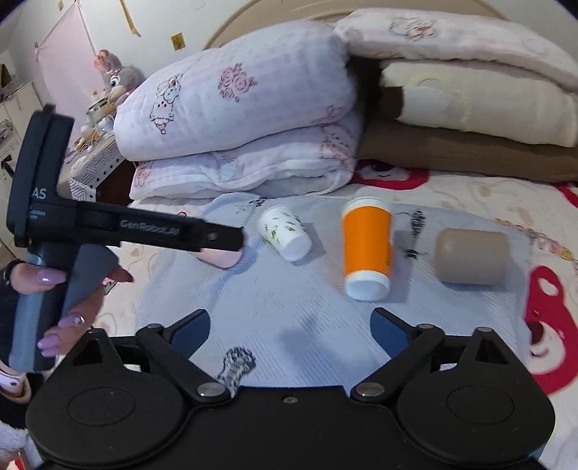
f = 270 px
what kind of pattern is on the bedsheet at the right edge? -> it has pink and dark red circular designs on a pale background.
Tell me the width of the object seen at 285,231 in the real world. Roughly is fine. -> About 2 inches, judging by the image.
Camera distance of the object seen at 285,231? Roughly is fine. -> Approximately 16 inches.
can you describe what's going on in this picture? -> a few items, including an orange bottle with a white cap and a smaller pale bottle, are laid out on a light blue cloth on a bed. pillows and folded bedding are piled up behind them. a hand holds part of a black device on the left, and more black gripper parts stretch across the bottom.
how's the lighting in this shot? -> bright and fairly even
